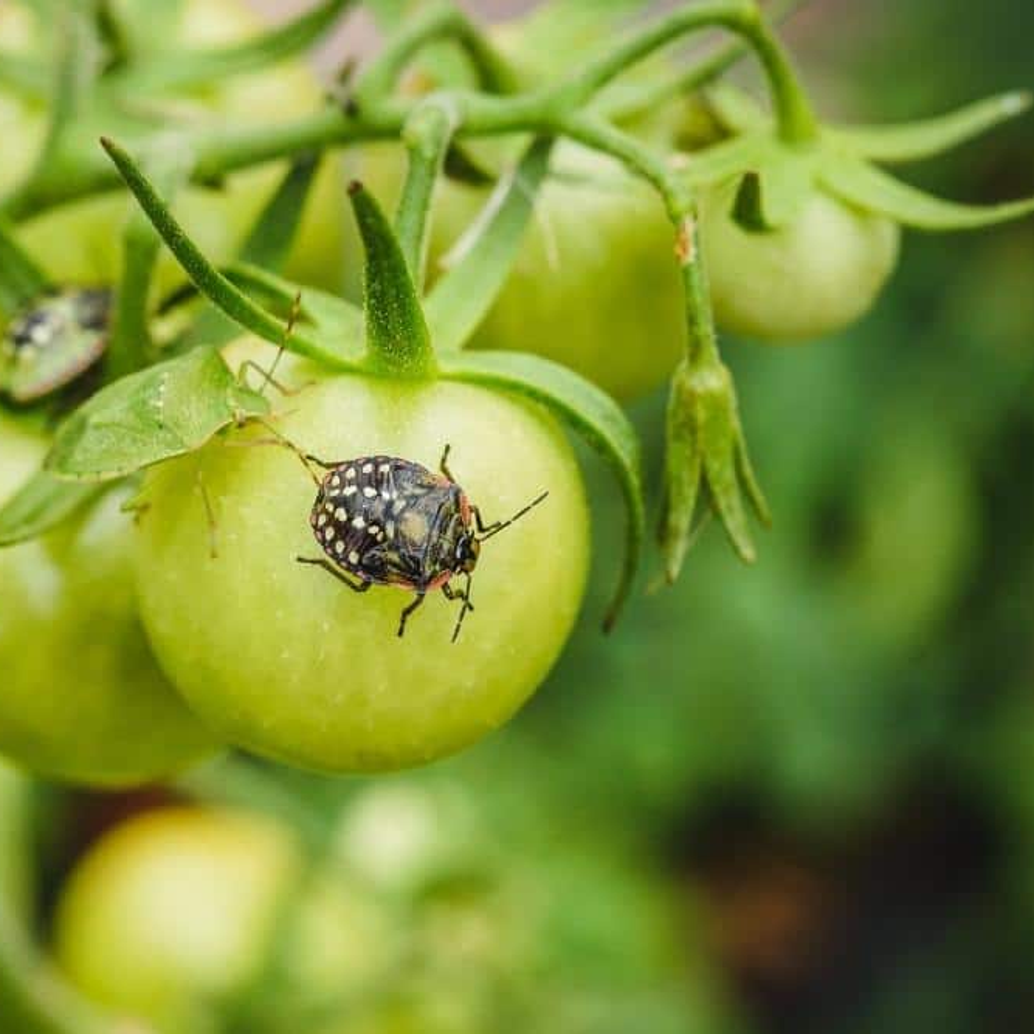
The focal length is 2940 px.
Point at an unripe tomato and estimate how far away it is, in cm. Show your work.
Location: (338, 634)
Opposite edges: (152, 639), (588, 520)
Size in pixels = √((588 - 152)² + (639 - 520)²) = 452 px
Real size ≈ 2.7 cm
Distance from the camera = focal length × real size / size in pixels = 2940 × 2.7 / 452 = 17.6 cm
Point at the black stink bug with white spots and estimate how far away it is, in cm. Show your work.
Location: (400, 529)
Opposite edges: (313, 501), (478, 555)
Size in pixels = √((478 - 313)² + (555 - 501)²) = 174 px
Real size ≈ 1.0 cm
Distance from the camera = focal length × real size / size in pixels = 2940 × 1.0 / 174 = 16.9 cm
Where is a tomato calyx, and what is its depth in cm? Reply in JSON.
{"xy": [853, 166], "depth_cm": 19.4}
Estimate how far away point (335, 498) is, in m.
0.173
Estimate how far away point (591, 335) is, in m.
0.201
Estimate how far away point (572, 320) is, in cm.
20.0
